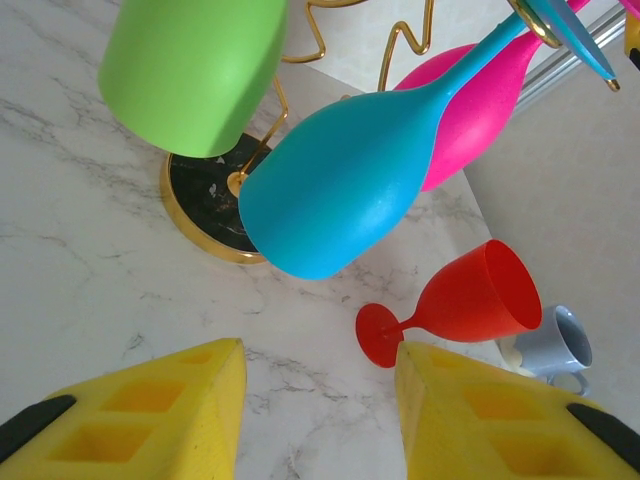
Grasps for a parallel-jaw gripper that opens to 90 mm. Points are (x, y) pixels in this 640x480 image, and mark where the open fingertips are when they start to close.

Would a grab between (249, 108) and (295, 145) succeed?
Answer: Yes

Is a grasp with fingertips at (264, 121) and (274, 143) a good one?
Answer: Yes

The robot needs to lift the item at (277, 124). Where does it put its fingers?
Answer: [[261, 117], [284, 139]]

